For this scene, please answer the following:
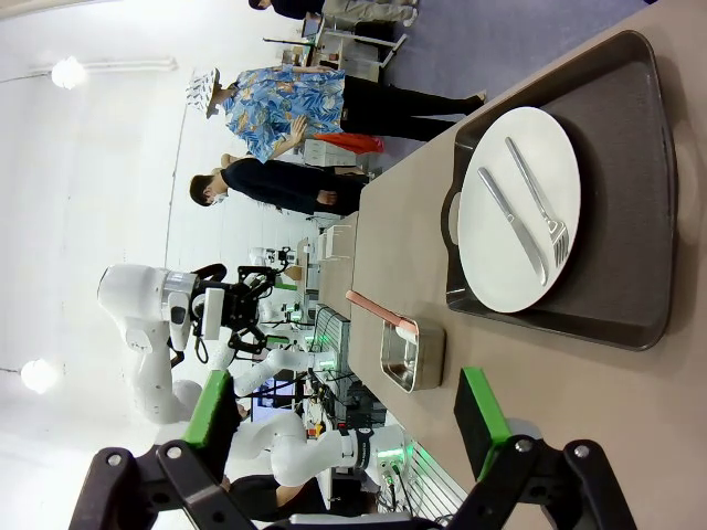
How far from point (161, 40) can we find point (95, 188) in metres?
1.798

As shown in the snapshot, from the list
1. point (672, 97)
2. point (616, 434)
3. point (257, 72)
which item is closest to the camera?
point (672, 97)

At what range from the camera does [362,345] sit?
115.2 centimetres

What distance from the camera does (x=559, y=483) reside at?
3.37 inches

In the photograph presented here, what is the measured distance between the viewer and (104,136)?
11.753 ft

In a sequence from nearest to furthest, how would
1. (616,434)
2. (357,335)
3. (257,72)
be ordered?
(616,434) → (357,335) → (257,72)

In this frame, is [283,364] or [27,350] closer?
[283,364]

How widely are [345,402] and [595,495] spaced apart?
7.470ft

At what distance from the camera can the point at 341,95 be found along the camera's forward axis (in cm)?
189.2

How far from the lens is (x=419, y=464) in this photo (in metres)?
1.028

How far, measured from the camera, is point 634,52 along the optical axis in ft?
0.911

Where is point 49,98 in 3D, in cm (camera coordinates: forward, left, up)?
(333.4, 353.5, 200.2)

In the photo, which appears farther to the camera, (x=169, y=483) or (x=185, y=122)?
(x=185, y=122)

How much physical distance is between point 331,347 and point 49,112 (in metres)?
4.167

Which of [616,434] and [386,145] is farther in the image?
[386,145]

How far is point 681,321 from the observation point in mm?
249

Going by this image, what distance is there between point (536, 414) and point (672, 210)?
277mm

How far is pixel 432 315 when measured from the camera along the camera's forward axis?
0.729 m

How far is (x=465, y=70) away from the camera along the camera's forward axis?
2238mm

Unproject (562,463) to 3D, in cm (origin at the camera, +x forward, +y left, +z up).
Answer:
(8.9, -5.6, -5.1)

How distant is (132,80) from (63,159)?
3.831 feet

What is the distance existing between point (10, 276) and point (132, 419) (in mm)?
2155

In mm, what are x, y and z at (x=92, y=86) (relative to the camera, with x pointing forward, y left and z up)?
(3498, 2980, 2102)
